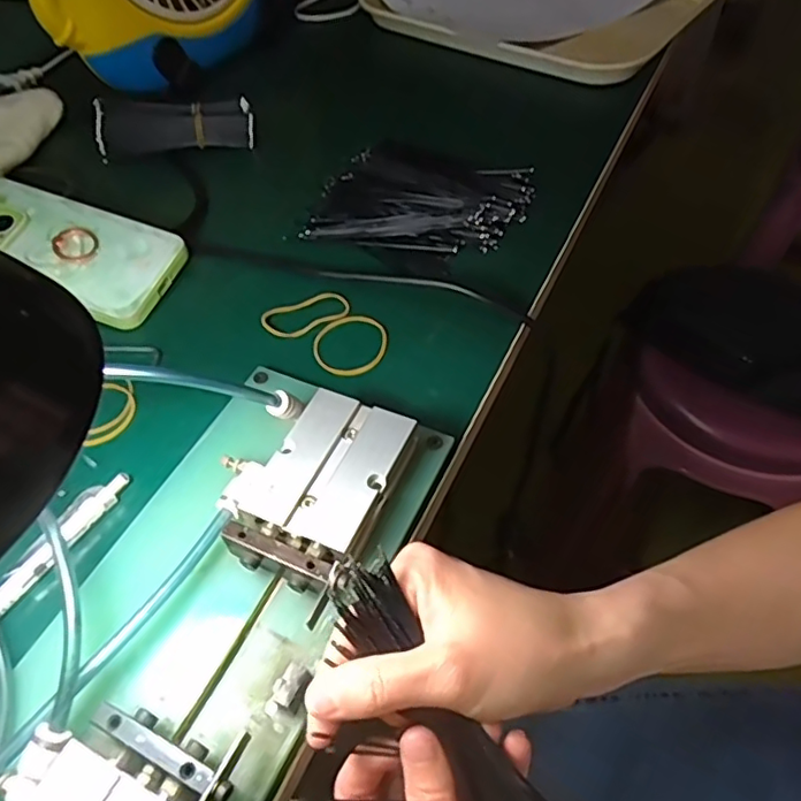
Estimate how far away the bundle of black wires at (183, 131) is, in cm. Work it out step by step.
Edges: (94, 131), (255, 121)
Physical size ~ 12.8 cm
Size in the image = sqrt((255 - 94)**2 + (131 - 121)**2) = 161 px
Focal length ~ 650 px
Depth = focal length * physical size / size in the image = 650 * 12.8 / 161 = 51.7 cm
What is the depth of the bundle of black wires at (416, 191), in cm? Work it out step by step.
Edges: (323, 189), (528, 214)
Physical size ~ 14.2 cm
Size in the image = sqrt((528 - 323)**2 + (214 - 189)**2) = 207 px
Depth = focal length * physical size / size in the image = 650 * 14.2 / 207 = 44.6 cm
